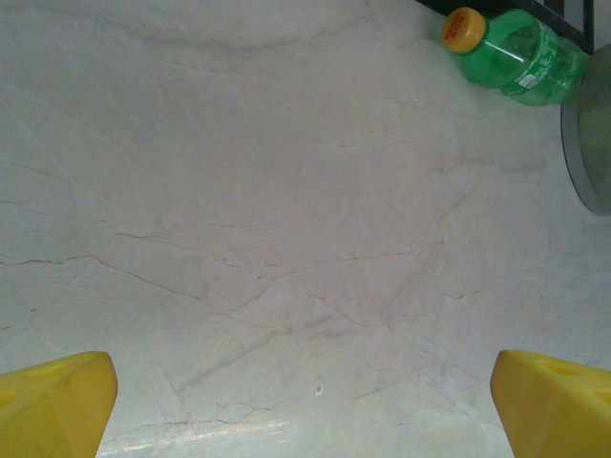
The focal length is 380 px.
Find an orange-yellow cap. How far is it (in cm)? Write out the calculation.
Location: (463, 29)
Edges: (446, 19), (479, 41)
Apparent span = √((479 − 446)² + (41 − 19)²) = 40 px
Actual span ≈ 3.2 cm
Depth = focal length × actual span / apparent span = 380 × 3.2 / 40 = 30.4 cm
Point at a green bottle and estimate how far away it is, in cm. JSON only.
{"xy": [510, 52], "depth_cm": 29.4}
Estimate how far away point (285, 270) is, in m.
0.238
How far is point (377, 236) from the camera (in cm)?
27.9
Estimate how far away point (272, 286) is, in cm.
23.2
